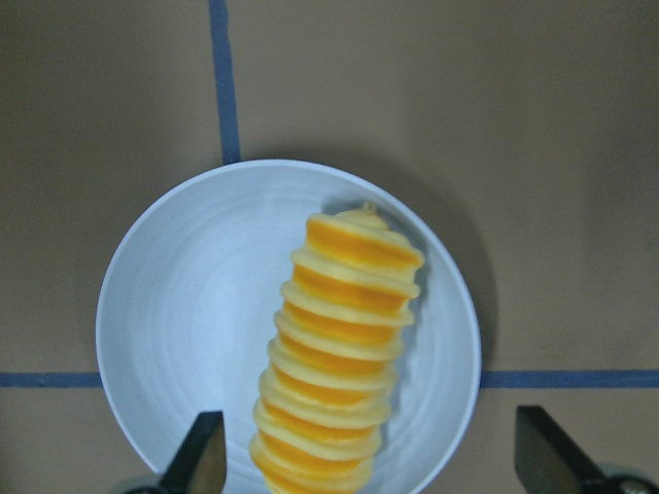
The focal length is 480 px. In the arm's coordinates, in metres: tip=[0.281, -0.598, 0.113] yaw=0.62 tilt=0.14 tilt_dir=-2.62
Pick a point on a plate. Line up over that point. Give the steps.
Plate: pixel (188, 301)
Going straight down, the gripper lands at: (376, 358)
Gap right in the image ≈ -0.108 m
Gap up in the image ≈ 0.018 m
Image right, in the arm's axes = (cos(yaw), sin(yaw)) = (cos(0.62), sin(0.62)) = (0.814, 0.581)
Image up, in the arm's axes = (-sin(yaw), cos(yaw)) = (-0.581, 0.814)
Move = gap right × image right + gap up × image up = -0.108 × (0.814, 0.581) + 0.018 × (-0.581, 0.814) = (-0.098, -0.048) m
New position = tip + move = (0.281, -0.598) + (-0.098, -0.048) = (0.183, -0.646) m
Distance to move = √((-0.098)² + (-0.048)²) = 0.109 m
Lined up before the move (within 0.02 m)? 0.109 ≥ 0.02, so no
